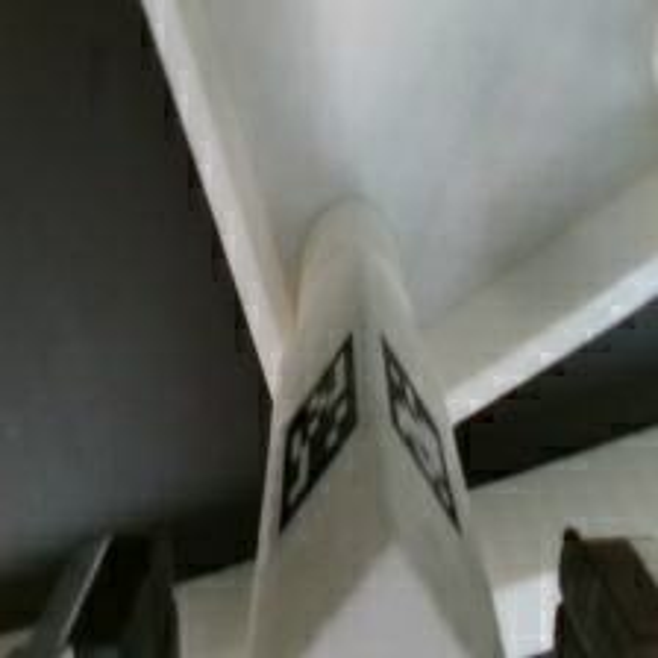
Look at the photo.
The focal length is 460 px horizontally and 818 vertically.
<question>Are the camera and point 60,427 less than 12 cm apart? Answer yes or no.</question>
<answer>No.</answer>
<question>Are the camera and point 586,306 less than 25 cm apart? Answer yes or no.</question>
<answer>Yes.</answer>
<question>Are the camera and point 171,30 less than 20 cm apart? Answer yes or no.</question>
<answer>Yes.</answer>
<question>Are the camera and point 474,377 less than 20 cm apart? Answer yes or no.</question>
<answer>Yes.</answer>
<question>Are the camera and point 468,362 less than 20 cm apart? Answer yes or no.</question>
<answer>Yes.</answer>
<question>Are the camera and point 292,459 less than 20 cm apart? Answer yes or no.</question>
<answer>Yes.</answer>
